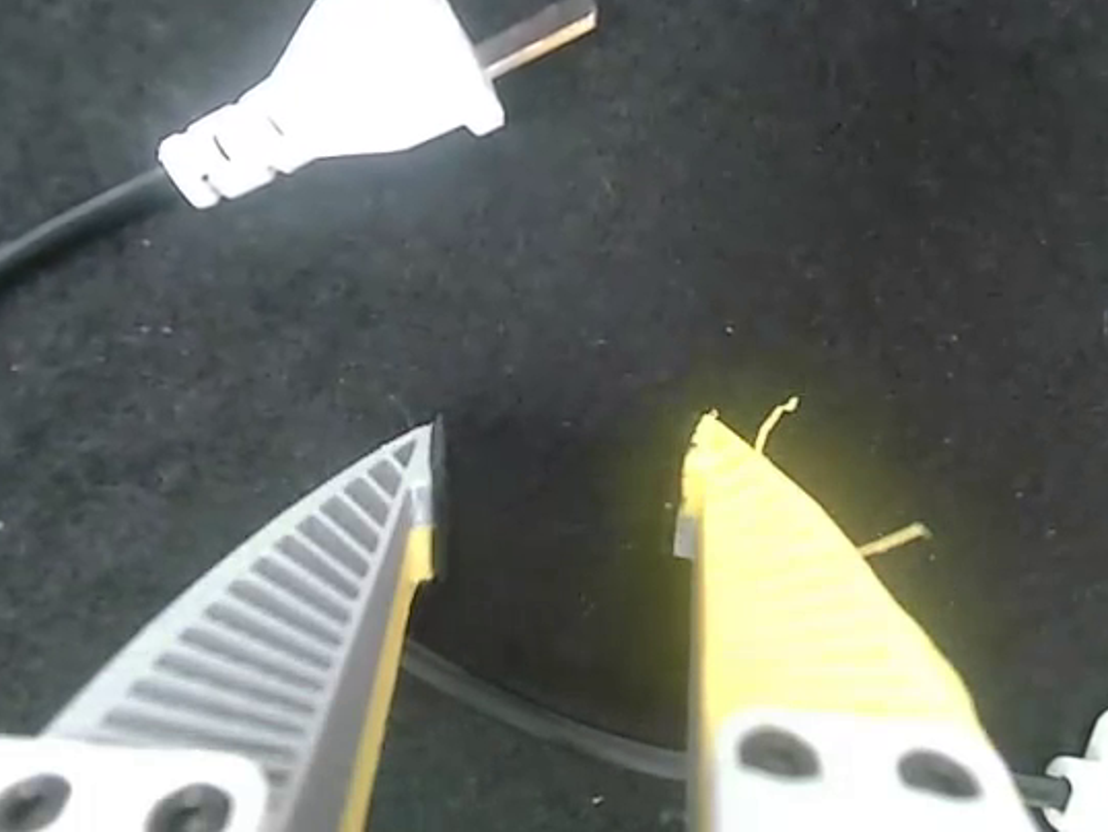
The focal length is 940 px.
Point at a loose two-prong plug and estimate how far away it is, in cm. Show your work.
Location: (363, 60)
Endpoints: (314, 0), (446, 132)
Span in the image = √((446 − 314)² + (132 − 0)²) = 187 px
Real span ≈ 2.1 cm
Distance = focal length × real span / span in the image = 940 × 2.1 / 187 = 10.6 cm
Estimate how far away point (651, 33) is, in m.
0.127
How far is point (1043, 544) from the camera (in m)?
0.149
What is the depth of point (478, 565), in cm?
13.2
